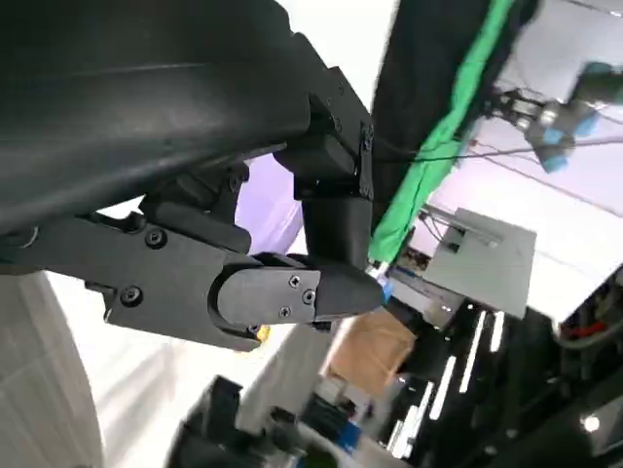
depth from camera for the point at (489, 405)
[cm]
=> 439.5
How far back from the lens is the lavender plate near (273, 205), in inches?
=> 17.5
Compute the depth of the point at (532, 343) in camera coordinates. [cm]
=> 417.2
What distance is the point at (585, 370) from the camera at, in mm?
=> 3290
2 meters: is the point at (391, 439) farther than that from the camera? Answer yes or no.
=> Yes.
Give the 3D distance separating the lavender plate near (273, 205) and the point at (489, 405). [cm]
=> 487.8
